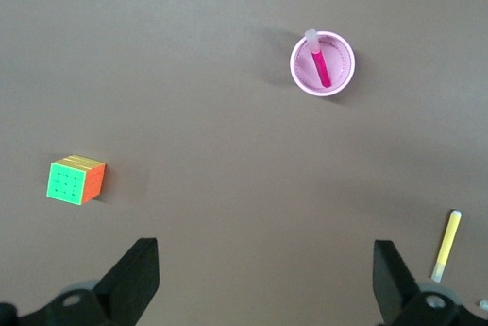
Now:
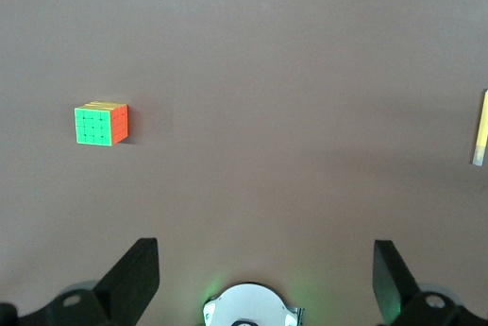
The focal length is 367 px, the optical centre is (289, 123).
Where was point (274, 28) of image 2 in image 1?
[261, 119]
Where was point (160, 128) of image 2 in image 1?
[133, 192]
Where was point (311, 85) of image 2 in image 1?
[288, 177]
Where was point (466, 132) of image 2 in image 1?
[429, 247]
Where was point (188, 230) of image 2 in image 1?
hidden
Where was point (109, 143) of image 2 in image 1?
[78, 201]
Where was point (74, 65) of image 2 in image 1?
[61, 117]
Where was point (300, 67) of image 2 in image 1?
[280, 159]
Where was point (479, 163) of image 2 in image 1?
[438, 280]
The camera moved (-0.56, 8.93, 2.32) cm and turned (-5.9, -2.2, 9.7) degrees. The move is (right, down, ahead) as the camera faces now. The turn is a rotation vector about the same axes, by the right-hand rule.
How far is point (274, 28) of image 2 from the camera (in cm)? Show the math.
Match in image 1: (261, 119)
Lens distortion: small
With the camera's turn undone = (261, 119) rotated by (5.9, 2.2, -9.7) degrees = (271, 85)
Disparity in y = 85 - 28 = 57 px
Pixels from centre = 85 - 123 = -38 px
Depth = (focal length * move down - pixels from centre * move ahead) / disparity = (367 * 8.93 - (-38) * 2.32) / 57 = (3277.31 - (-88.16)) / 57 = 3365.47 / 57 = 59.0 cm
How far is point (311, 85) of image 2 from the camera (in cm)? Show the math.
Match in image 1: (288, 177)
Lens distortion: small
With the camera's turn undone = (288, 177) rotated by (5.9, 2.2, -9.7) degrees = (308, 137)
Disparity in y = 137 - 85 = 52 px
Pixels from centre = 137 - 123 = 14 px
Depth = (focal length * move down - pixels from centre * move ahead) / disparity = (367 * 8.93 - 14 * 2.32) / 52 = (3277.31 - 32.48) / 52 = 3244.83 / 52 = 62.4 cm
